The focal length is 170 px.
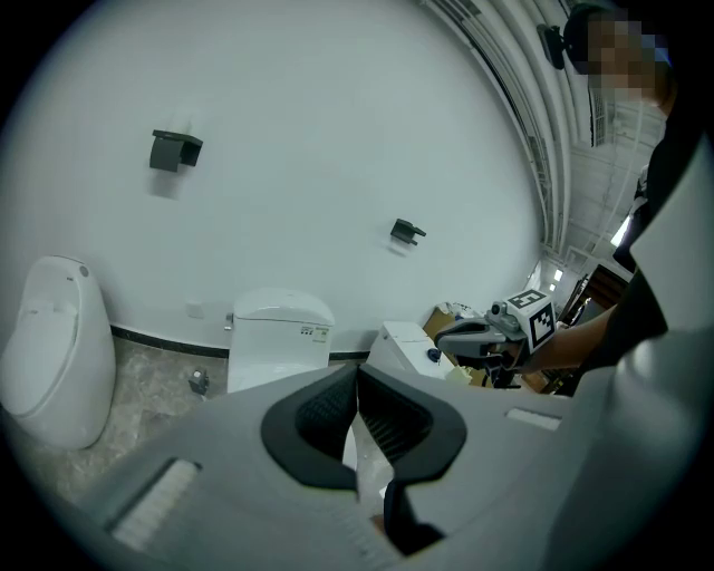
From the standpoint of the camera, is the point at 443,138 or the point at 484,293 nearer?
the point at 443,138

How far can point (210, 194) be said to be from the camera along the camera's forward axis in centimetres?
50.3

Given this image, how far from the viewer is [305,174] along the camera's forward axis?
631 millimetres

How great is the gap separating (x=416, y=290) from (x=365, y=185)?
2.824 ft

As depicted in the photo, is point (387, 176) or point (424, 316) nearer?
point (387, 176)

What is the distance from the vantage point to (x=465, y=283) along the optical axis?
5.176 feet

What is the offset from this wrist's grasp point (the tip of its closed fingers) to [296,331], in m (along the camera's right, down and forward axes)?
(-0.235, 0.131, 0.494)

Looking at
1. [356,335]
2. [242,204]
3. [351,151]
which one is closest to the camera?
[242,204]

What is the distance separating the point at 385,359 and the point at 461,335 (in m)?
0.894

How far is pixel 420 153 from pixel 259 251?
39.17 inches

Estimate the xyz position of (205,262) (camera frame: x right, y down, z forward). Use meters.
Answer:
(-0.679, -0.094, 0.609)

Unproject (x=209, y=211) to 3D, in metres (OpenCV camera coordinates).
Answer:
(-0.604, -0.297, 0.530)

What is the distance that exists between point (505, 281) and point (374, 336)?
8.110 ft

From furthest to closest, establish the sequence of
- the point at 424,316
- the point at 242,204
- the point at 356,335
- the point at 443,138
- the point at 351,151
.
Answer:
the point at 424,316
the point at 356,335
the point at 443,138
the point at 351,151
the point at 242,204

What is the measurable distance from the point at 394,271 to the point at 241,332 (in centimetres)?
91.2

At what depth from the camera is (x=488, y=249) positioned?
1.507 meters

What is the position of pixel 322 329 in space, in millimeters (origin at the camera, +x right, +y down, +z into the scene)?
(-131, 184, 647)

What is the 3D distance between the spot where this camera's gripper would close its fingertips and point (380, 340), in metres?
1.035

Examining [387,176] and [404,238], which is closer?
[387,176]

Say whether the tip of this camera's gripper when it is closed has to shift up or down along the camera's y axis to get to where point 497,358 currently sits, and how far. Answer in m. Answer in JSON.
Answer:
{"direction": "down", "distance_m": 0.068}

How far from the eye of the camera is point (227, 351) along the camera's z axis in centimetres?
84.3

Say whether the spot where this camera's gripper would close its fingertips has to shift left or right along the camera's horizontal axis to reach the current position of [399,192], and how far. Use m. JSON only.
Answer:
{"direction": "right", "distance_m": 0.233}

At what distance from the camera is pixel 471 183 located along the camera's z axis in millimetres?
1012

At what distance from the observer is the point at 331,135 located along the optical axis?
0.586 metres

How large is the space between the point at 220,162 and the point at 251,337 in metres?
0.685

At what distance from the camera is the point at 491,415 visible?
0.141 ft

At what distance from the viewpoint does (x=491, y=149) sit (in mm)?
939
